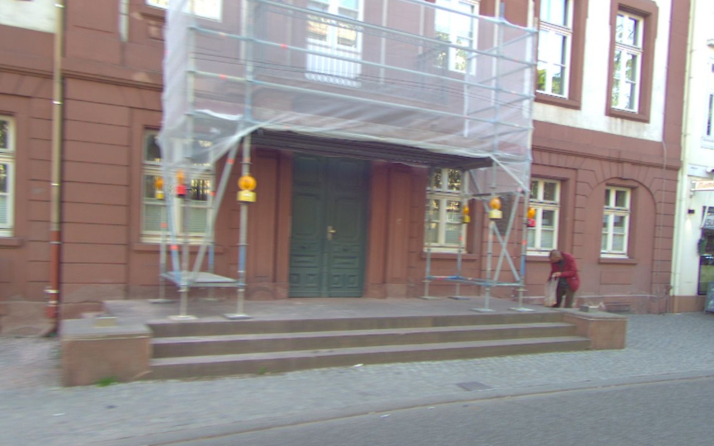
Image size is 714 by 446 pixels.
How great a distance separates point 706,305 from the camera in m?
15.2

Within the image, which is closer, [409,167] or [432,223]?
[409,167]

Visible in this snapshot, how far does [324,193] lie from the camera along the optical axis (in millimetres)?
9718

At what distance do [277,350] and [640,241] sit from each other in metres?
11.2

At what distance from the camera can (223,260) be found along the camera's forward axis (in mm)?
8696

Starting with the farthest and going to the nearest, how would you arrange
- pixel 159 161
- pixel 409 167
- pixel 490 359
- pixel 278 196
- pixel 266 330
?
pixel 409 167 > pixel 278 196 > pixel 159 161 > pixel 490 359 > pixel 266 330

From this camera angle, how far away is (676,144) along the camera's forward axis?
14846 millimetres

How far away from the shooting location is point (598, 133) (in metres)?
13.5

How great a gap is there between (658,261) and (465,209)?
653cm

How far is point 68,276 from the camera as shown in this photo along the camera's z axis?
7519 mm

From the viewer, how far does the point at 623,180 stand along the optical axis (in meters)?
14.0

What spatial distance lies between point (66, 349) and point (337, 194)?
559 centimetres

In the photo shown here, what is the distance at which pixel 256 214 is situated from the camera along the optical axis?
347 inches

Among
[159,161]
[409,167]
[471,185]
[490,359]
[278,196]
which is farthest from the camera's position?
[471,185]

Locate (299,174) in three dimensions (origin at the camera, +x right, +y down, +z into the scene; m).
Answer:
(-1.01, -0.80, 9.55)

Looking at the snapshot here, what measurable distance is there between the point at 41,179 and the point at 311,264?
176 inches

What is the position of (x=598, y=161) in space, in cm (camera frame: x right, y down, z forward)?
(558, -136, 1344)

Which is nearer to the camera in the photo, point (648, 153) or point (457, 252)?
point (457, 252)

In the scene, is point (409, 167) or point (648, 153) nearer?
point (409, 167)

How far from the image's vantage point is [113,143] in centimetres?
784

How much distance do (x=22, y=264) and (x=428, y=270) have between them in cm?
695

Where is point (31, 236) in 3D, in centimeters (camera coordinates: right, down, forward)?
(-463, 17, 748)

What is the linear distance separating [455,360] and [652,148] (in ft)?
31.8
